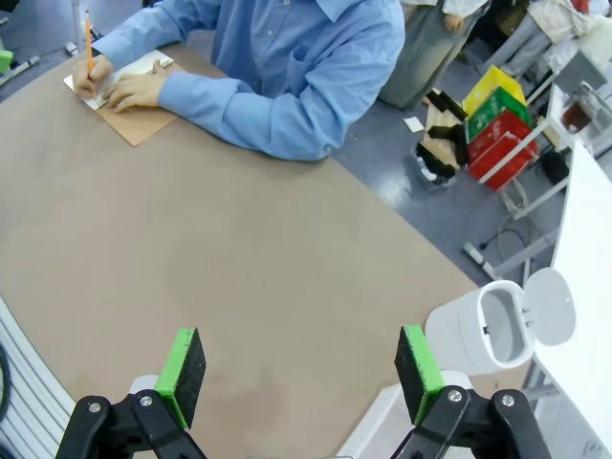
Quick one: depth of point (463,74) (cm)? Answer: 285.2 centimetres
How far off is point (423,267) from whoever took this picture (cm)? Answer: 60.7 centimetres
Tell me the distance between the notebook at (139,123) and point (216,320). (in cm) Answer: 38.2 centimetres
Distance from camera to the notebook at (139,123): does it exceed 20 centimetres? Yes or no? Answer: yes
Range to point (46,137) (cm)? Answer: 49.7 centimetres
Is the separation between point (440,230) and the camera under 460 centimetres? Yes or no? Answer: yes
